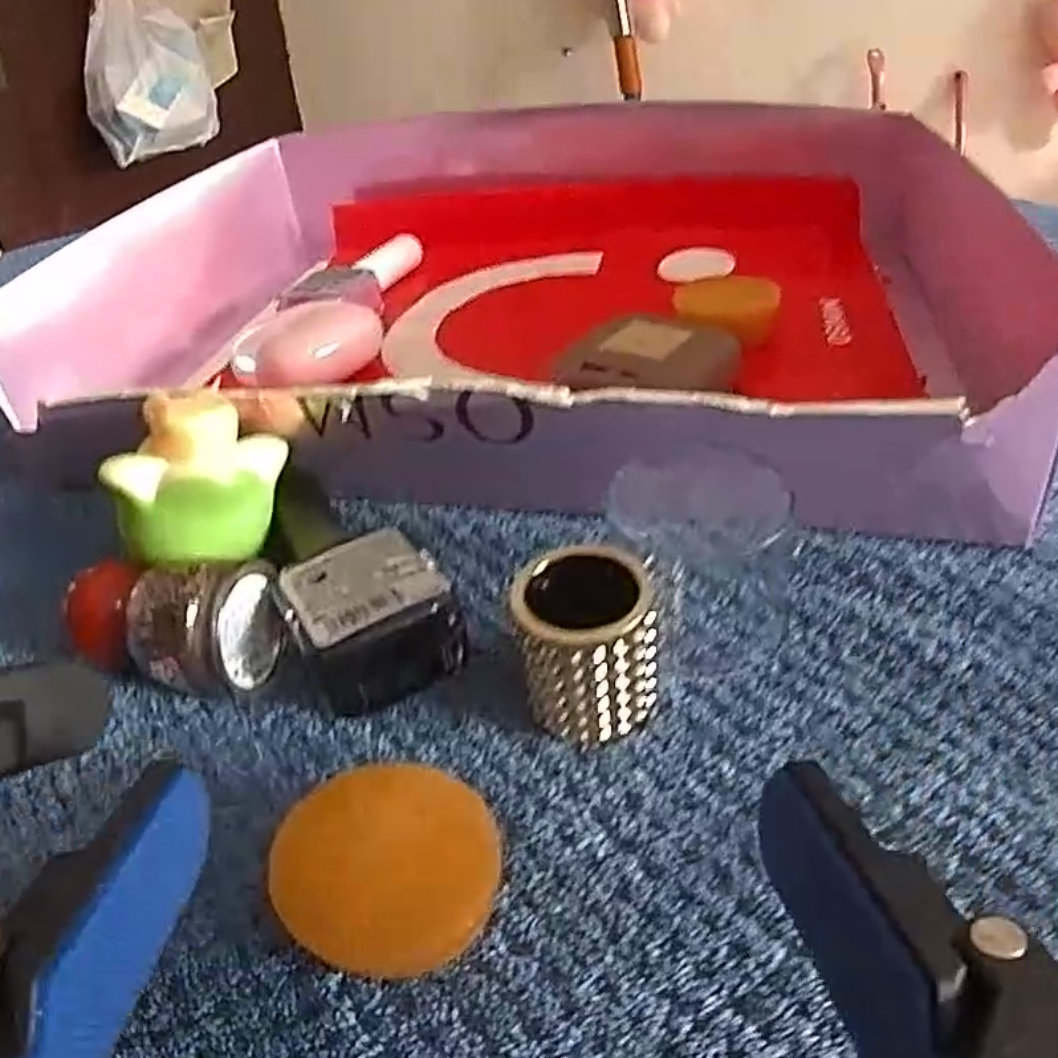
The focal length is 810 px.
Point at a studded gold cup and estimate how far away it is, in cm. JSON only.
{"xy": [589, 647], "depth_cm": 13.6}
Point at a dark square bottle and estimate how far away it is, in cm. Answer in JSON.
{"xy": [363, 634], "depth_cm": 15.8}
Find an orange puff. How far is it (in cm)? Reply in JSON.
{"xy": [383, 886], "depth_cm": 11.7}
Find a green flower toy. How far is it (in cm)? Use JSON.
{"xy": [191, 488], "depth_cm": 18.0}
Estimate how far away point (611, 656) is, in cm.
13.9
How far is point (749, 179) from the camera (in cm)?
32.6
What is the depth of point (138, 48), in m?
0.866
